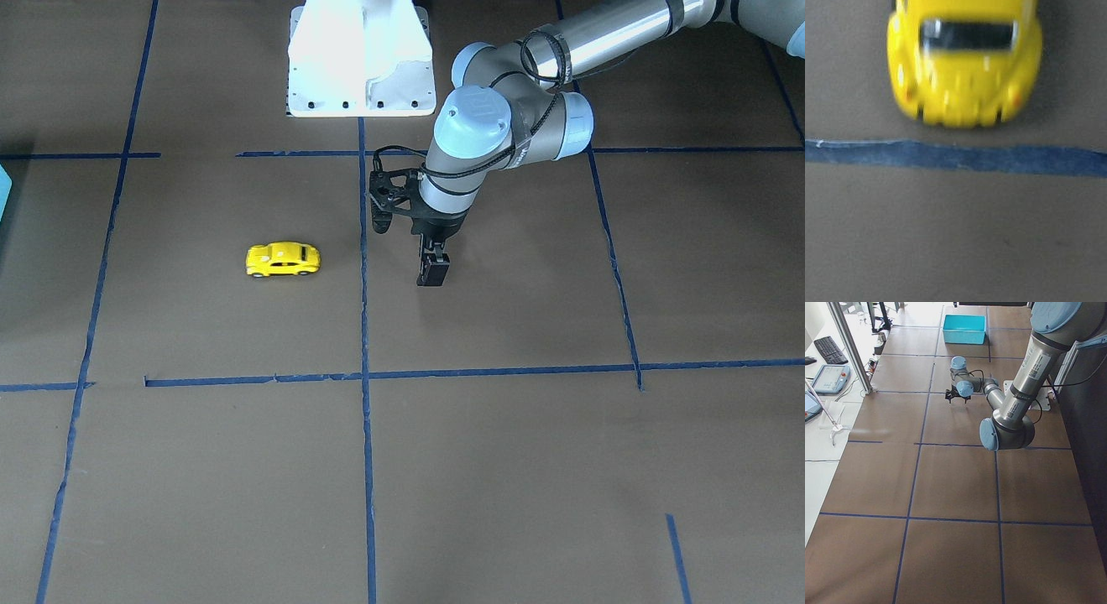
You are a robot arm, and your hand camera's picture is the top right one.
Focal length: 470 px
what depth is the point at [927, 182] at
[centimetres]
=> 15.5
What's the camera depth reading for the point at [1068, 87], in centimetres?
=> 16.4
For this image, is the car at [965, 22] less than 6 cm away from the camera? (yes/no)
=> No.
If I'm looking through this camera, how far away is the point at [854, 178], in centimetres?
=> 15.3
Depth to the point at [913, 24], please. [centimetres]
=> 13.9
